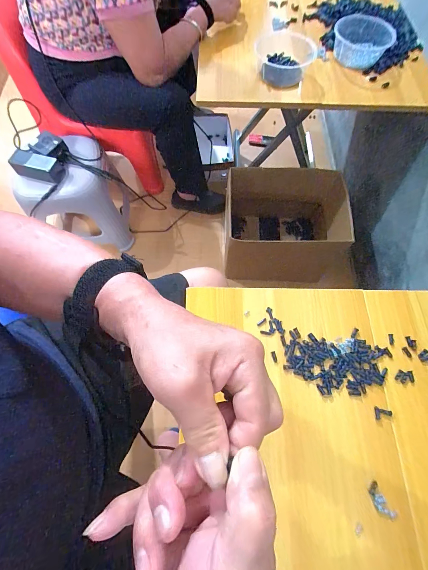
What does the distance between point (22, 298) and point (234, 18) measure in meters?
0.979

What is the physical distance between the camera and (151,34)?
0.675 meters

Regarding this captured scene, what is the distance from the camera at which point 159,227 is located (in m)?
1.127

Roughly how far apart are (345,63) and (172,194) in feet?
2.414

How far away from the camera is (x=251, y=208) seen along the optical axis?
1.068 metres

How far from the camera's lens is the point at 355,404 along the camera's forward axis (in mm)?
384

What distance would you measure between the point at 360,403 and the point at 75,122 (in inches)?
44.41

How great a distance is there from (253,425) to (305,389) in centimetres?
27.0

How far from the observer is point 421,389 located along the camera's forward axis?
391mm

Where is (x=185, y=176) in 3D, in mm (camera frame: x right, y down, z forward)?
(-119, -448, 1112)

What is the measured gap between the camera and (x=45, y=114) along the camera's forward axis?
2.967 feet

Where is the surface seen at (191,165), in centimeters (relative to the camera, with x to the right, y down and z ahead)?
(-8.9, -47.3, 106.8)

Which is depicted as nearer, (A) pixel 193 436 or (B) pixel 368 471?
(A) pixel 193 436

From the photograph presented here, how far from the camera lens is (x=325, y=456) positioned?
36.0cm

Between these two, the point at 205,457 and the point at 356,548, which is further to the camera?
the point at 356,548

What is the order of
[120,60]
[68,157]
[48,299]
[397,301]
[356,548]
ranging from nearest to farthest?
1. [48,299]
2. [356,548]
3. [397,301]
4. [120,60]
5. [68,157]

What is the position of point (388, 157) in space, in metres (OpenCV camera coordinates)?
(0.677, -0.494, 1.049)

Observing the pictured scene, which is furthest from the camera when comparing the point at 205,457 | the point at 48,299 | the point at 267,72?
the point at 267,72

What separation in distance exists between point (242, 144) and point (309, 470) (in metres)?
1.312

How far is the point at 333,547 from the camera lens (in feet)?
1.078

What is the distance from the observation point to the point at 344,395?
1.274 feet

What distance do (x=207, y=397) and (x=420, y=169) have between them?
87.4cm

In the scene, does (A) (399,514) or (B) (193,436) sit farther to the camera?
(A) (399,514)
